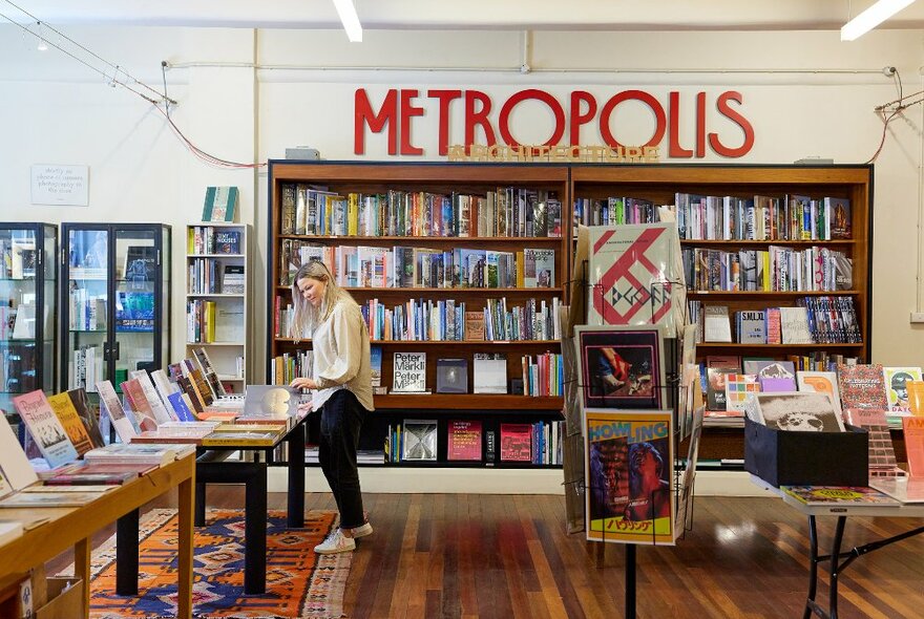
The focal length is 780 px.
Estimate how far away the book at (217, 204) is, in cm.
614.8
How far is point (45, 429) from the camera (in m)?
2.680
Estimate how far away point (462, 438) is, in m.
6.039
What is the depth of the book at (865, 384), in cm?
399.6
